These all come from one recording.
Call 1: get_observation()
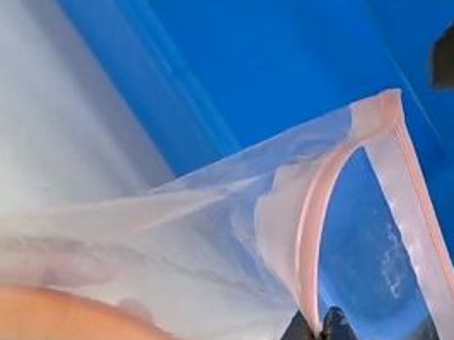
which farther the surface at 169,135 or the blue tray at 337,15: the blue tray at 337,15
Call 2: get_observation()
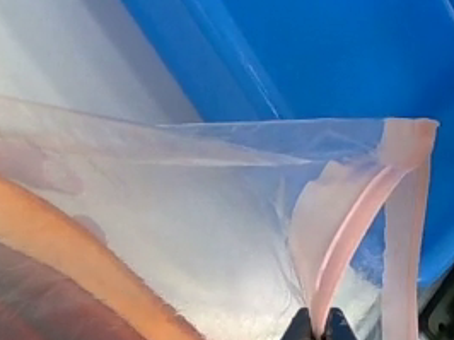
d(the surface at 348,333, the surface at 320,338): 0.6 cm
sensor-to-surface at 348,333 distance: 12.4 cm
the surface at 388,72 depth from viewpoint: 50.8 cm
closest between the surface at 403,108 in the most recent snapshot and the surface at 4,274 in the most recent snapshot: the surface at 4,274 in the most recent snapshot
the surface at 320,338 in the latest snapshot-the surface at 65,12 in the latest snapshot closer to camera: the surface at 320,338 in the latest snapshot
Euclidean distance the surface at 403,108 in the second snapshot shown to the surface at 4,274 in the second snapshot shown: 30.5 cm
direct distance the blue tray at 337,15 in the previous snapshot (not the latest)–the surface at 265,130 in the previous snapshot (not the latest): 13.8 cm
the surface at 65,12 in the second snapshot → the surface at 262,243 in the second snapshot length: 18.0 cm
